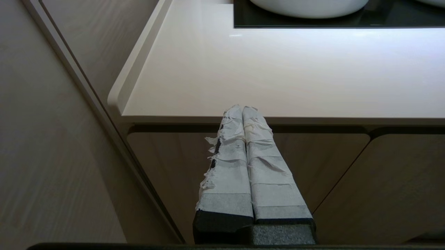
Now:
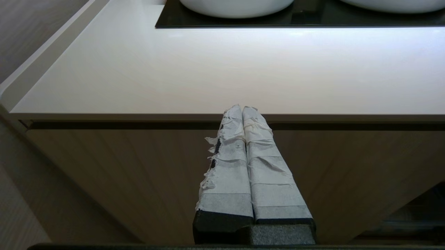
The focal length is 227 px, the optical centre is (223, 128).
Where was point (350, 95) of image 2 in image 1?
out of view
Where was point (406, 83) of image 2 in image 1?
out of view
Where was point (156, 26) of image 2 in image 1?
[234, 27]
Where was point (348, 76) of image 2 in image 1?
out of view
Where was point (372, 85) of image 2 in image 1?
out of view
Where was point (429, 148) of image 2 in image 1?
out of view
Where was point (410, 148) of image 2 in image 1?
out of view
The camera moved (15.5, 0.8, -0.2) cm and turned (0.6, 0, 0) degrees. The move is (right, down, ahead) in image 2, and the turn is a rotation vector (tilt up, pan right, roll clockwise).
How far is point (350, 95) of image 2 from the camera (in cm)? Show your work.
In image 1: out of view, so can't triangulate
Depth ≈ 32.6 cm
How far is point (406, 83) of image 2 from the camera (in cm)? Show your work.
In image 1: out of view, so can't triangulate
Depth ≈ 34.0 cm
